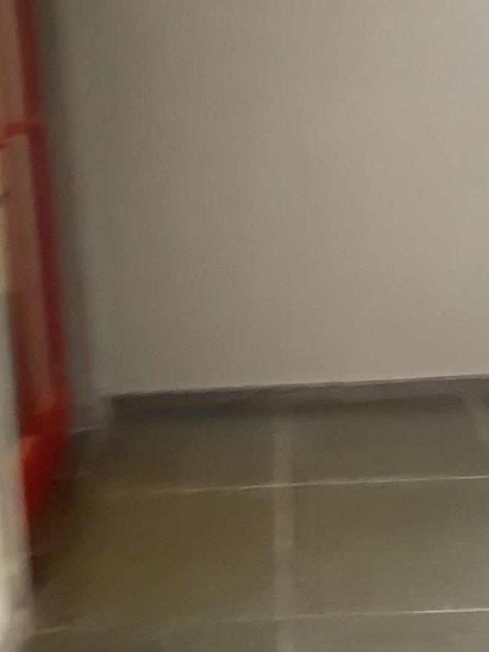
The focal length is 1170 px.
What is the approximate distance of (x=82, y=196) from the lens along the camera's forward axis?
13.2 feet

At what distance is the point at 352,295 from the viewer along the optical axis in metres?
4.13

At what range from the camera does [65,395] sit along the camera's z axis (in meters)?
3.93

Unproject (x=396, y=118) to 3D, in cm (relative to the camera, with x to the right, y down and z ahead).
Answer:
(52, -70, 394)

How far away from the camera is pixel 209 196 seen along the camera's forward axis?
403cm

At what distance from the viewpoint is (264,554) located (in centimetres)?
318

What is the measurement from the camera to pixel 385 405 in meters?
4.17

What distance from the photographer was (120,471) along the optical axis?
3758 mm

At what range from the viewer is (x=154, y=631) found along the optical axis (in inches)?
112

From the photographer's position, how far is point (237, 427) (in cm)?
409

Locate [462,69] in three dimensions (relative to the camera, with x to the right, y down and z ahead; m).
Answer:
(0.74, -0.87, 3.89)
